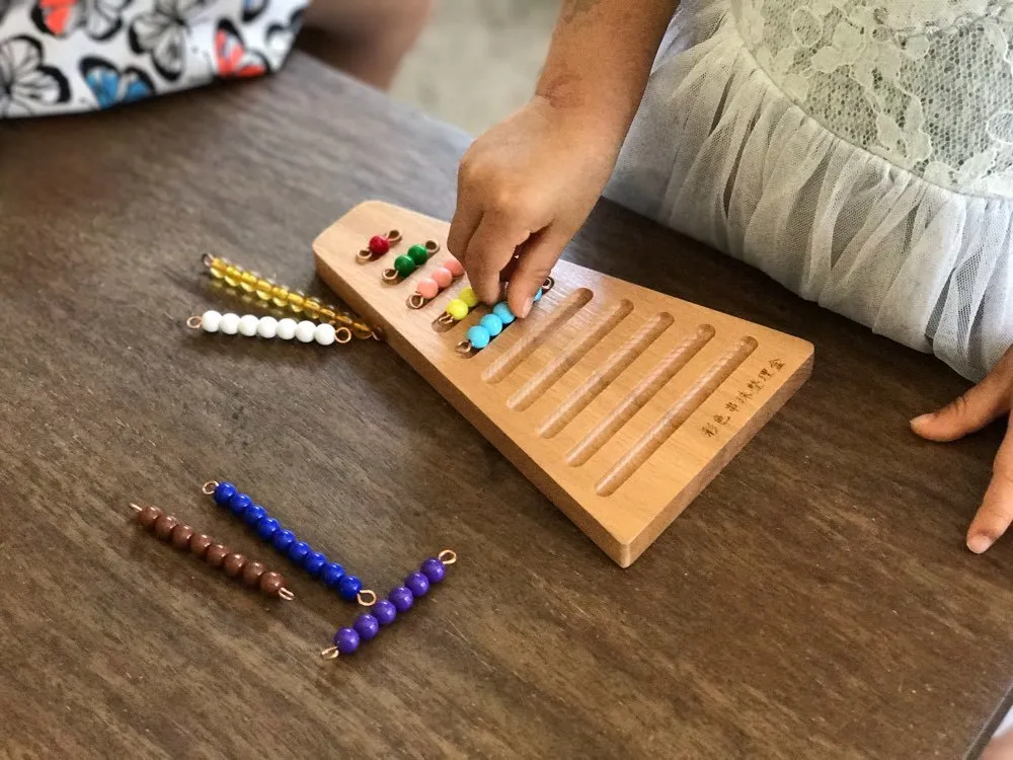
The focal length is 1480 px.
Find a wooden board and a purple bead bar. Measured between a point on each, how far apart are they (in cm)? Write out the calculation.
Wooden board: pixel (585, 380), depth ≈ 52.3 cm
Purple bead bar: pixel (391, 605), depth ≈ 48.0 cm
Offset in the image plane ≈ 9.8 cm
Depth offset = 52.3 - 48.0 = 4.3 cm
Straight-line distance = √(offset in the image plane² + depth offset²) = √(9.8² + 4.3²) = 10.7 cm
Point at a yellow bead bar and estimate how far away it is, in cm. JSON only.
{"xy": [283, 296], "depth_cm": 57.1}
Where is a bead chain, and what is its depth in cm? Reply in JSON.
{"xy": [288, 543], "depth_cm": 49.4}
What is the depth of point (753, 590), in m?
0.48
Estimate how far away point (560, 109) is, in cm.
53.5
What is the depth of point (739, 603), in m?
0.48
